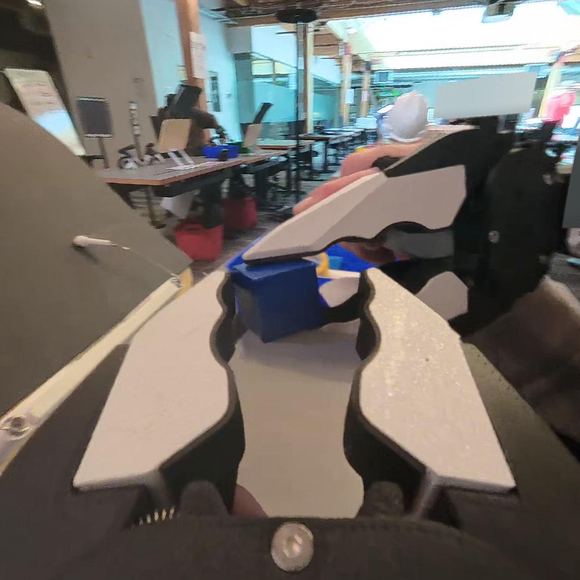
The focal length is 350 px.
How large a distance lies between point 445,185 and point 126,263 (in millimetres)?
298

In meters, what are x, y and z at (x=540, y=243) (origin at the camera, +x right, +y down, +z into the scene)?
(0.126, -0.023, 0.177)

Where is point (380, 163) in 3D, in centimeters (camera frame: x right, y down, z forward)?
(4.4, -6.2, 17.3)

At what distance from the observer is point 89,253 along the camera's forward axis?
0.323 m

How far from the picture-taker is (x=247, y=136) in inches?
142.85

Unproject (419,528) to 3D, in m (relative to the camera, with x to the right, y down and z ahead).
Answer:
(0.019, 0.034, 0.050)

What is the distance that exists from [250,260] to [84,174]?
1.139 ft

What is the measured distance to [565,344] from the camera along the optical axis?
269mm

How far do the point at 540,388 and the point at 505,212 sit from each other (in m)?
0.212

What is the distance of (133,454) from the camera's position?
0.064 meters

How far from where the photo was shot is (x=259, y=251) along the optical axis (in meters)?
0.134

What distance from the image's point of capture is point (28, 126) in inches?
15.05

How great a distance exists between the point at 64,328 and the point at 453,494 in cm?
27.6

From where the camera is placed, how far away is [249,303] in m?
0.131

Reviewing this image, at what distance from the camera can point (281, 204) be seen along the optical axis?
14.649 ft

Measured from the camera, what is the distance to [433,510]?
0.201 ft

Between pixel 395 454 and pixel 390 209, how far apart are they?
103 millimetres
